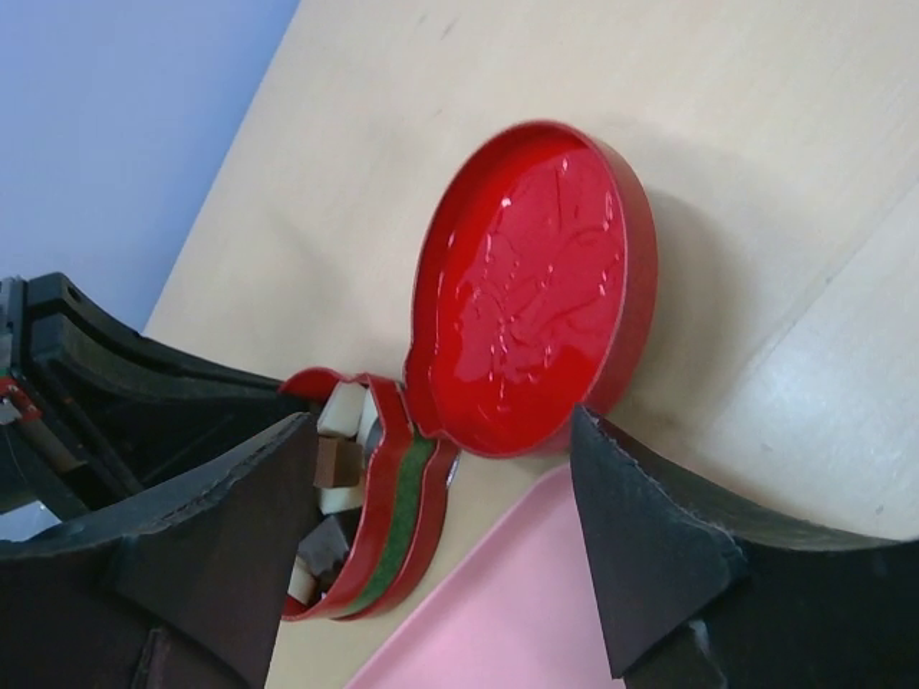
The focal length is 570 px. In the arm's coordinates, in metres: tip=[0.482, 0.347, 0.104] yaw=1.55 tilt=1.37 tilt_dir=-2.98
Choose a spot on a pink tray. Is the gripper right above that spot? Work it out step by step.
Pink tray: at (511, 620)
Going straight down, the gripper lands at: (525, 447)
Gap right in the image ≈ -0.035 m
Gap up in the image ≈ -0.049 m
Image right, in the arm's axes = (cos(yaw), sin(yaw)) = (cos(1.55), sin(1.55)) = (0.021, 1.000)
Image up, in the arm's axes = (-sin(yaw), cos(yaw)) = (-1.000, 0.021)
Move = gap right × image right + gap up × image up = -0.035 × (0.021, 1.000) + (-0.049) × (-1.000, 0.021) = (0.048, -0.036) m
Target = tip + move = (0.482, 0.347) + (0.048, -0.036) = (0.530, 0.311) m
Length of the move = √(0.048² + (-0.036)²) = 0.060 m
Lined up (within 0.02 m)? 0.060 ≥ 0.02, so no
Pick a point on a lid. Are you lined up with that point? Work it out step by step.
Lid: at (537, 276)
Going straight down, the gripper lands at: (525, 447)
Gap right in the image ≈ 0.009 m
Gap up in the image ≈ 0.058 m
Image right, in the arm's axes = (cos(yaw), sin(yaw)) = (cos(1.55), sin(1.55)) = (0.021, 1.000)
Image up, in the arm's axes = (-sin(yaw), cos(yaw)) = (-1.000, 0.021)
Move = gap right × image right + gap up × image up = 0.009 × (0.021, 1.000) + 0.058 × (-1.000, 0.021) = (-0.058, 0.010) m
Target = tip + move = (0.482, 0.347) + (-0.058, 0.010) = (0.424, 0.357) m
Length of the move = √((-0.058)² + 0.010²) = 0.059 m
Lined up (within 0.02 m)? 0.059 ≥ 0.02, so no
